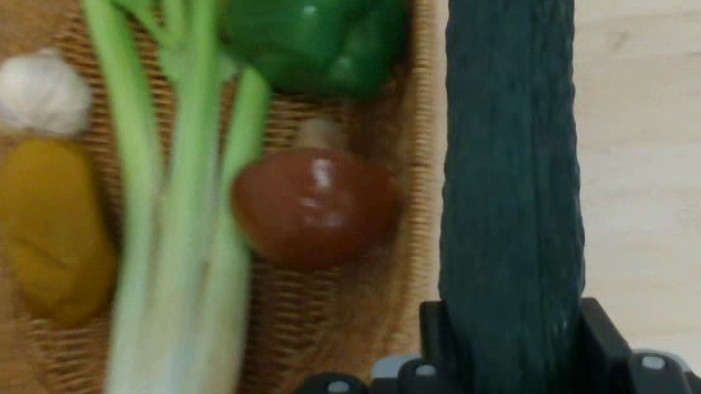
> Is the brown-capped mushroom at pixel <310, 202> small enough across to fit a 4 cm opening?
No
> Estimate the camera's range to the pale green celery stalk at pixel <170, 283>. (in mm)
Roughly 362 mm from the viewpoint.
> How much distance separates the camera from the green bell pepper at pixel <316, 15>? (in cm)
33.0 cm.
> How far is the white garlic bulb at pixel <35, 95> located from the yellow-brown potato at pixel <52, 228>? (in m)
Somewhere around 0.076 m.
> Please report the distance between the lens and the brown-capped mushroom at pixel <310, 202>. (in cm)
The camera is 33.5 cm from the brown-capped mushroom at pixel <310, 202>.
